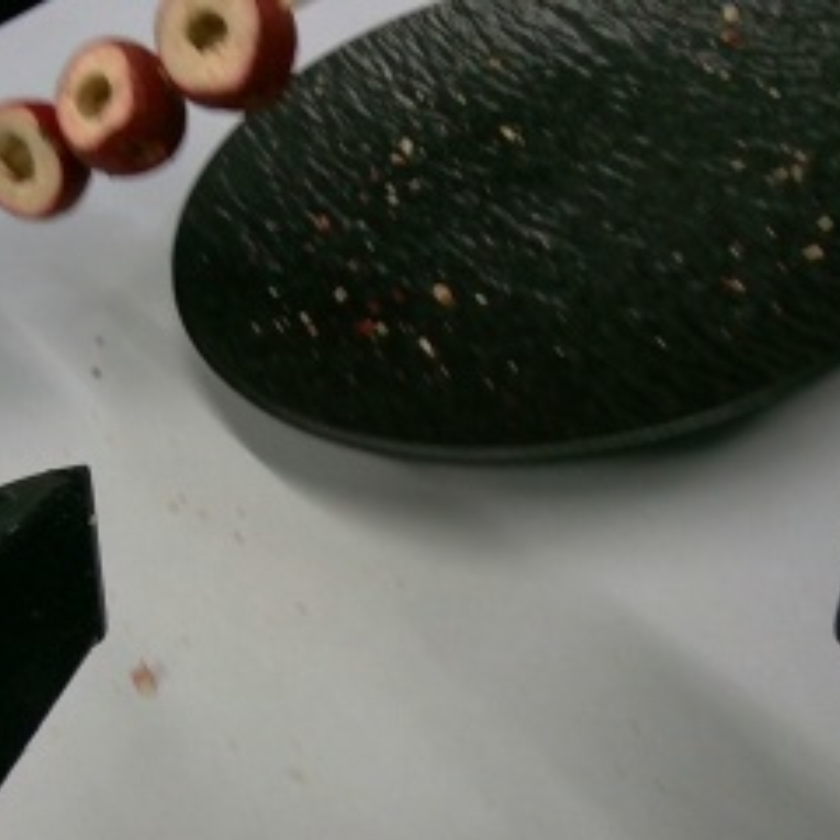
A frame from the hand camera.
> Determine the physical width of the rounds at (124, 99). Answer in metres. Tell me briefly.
Edge to edge, the rounds at (124, 99) spans 0.029 metres.
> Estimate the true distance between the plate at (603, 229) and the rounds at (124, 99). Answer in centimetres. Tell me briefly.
Straight-line distance, the plate at (603, 229) to the rounds at (124, 99): 12.2 centimetres.
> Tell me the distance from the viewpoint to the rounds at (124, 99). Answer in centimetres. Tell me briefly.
The rounds at (124, 99) sits 17.4 centimetres from the camera.
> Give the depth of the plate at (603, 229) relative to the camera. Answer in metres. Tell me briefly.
The plate at (603, 229) appears at a camera distance of 0.199 metres.
